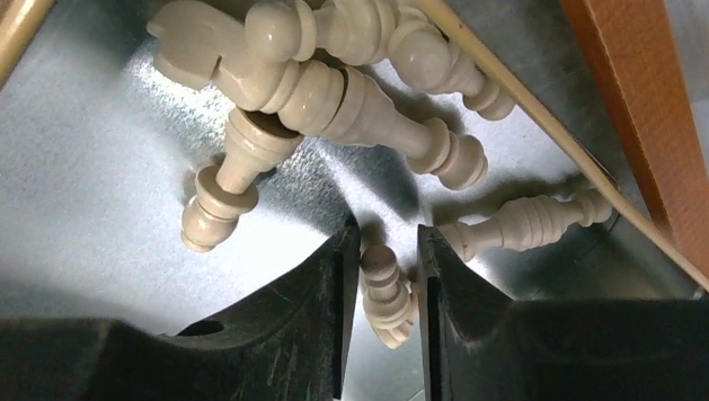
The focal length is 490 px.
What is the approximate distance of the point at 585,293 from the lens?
0.604 ft

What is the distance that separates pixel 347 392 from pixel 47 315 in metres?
0.12

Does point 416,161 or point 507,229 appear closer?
point 416,161

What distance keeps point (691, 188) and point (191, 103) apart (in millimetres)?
150

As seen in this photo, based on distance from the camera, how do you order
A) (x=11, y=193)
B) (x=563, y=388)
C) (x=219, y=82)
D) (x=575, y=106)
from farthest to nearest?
(x=575, y=106) > (x=11, y=193) > (x=219, y=82) > (x=563, y=388)

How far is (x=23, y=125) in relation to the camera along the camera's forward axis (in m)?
0.11

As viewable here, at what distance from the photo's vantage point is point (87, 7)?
9.8cm

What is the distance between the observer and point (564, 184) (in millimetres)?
160

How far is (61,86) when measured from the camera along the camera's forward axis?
107mm

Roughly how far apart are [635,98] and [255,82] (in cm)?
9.1

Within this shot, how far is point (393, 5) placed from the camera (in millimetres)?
96

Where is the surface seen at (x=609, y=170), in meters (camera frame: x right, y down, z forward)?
(0.091, -0.011, 0.165)

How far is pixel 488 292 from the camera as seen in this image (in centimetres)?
8.8

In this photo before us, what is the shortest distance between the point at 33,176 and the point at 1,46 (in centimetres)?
7.8

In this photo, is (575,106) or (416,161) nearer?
(416,161)

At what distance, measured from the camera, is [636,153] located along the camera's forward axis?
0.426ft

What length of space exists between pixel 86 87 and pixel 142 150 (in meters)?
0.02

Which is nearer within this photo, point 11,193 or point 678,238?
point 11,193

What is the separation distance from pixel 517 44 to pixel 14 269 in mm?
144

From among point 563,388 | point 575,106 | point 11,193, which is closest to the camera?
point 563,388

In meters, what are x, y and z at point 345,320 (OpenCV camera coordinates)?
(-0.002, 0.033, 0.136)

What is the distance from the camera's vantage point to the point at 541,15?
0.12 meters

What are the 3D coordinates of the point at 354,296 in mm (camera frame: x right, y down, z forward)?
(1, 30, 157)
